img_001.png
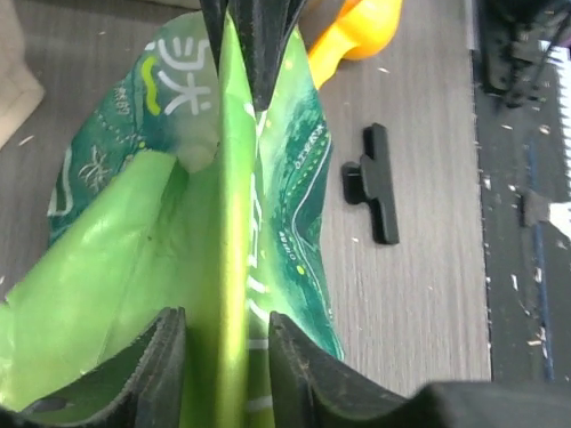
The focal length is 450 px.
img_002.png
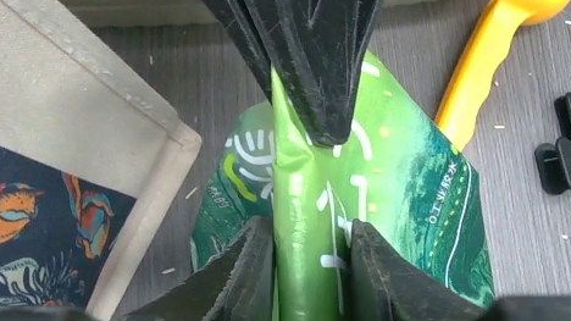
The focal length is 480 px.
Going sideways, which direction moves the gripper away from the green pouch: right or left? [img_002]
Left.
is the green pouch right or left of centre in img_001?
Left.
